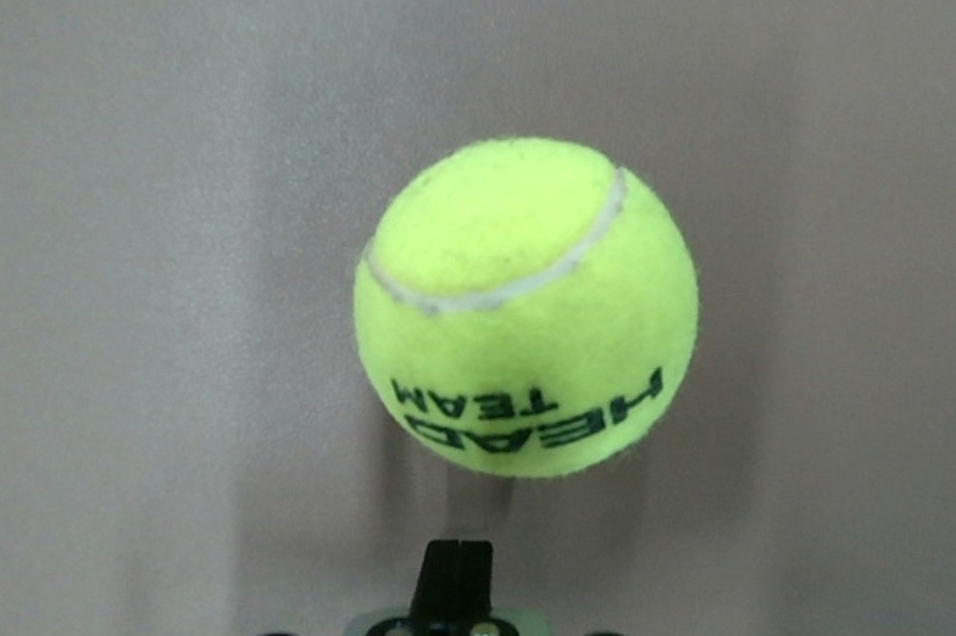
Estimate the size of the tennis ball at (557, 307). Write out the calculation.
True span ≈ 6.2 cm
Opposite edges: (355, 307), (697, 307)
Span in pixels = 697 - 355 = 342 px
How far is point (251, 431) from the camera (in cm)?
16.1
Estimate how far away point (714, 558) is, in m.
0.17
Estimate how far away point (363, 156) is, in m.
0.16
